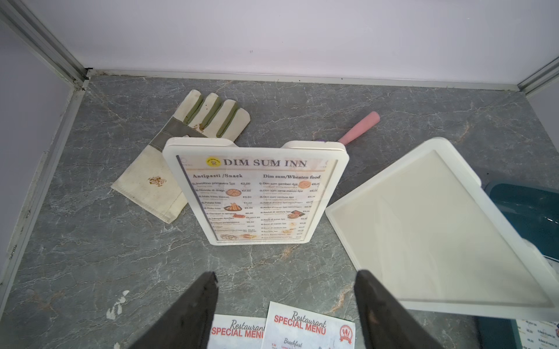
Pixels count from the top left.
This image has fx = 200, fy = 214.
distance camera the point at (x=476, y=19)
A rough figure will do. Approximately 41 cm.
distance camera the point at (x=331, y=286)
A rough figure will do. Approximately 33 cm.
distance camera the point at (x=172, y=154)
A rough figure will do. Approximately 17 cm.
distance camera the point at (x=469, y=104)
A rough figure will do. Approximately 52 cm.
distance camera the point at (x=481, y=274)
A rough figure will do. Approximately 19 cm.
